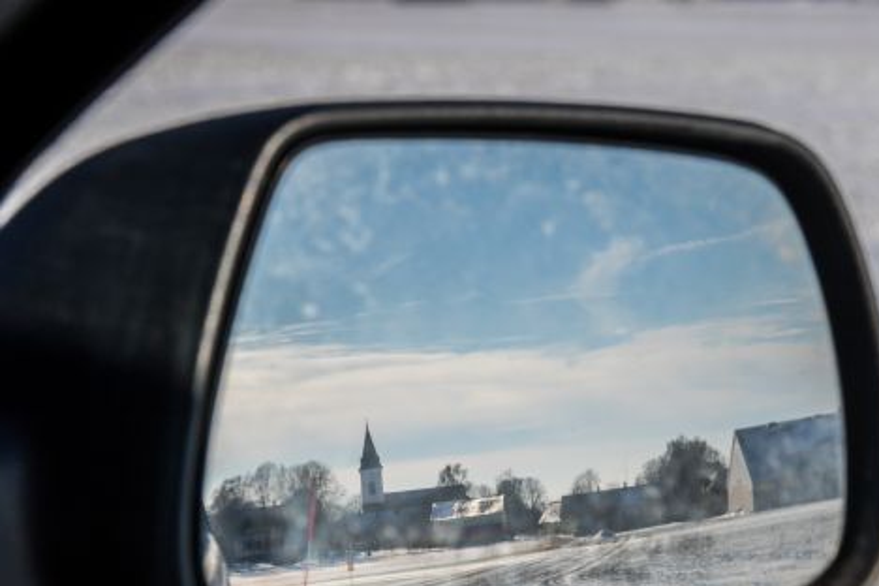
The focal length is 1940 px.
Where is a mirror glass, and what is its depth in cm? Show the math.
Position in the image: (523, 391)
Endpoints: (213, 419), (832, 369)
Size in the image = √((832 − 213)² + (419 − 369)²) = 621 px
True size ≈ 17.5 cm
Distance = focal length × true size / size in the image = 1940 × 17.5 / 621 = 54.7 cm
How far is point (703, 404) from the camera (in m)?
0.563
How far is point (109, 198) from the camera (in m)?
0.474
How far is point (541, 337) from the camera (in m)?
0.550
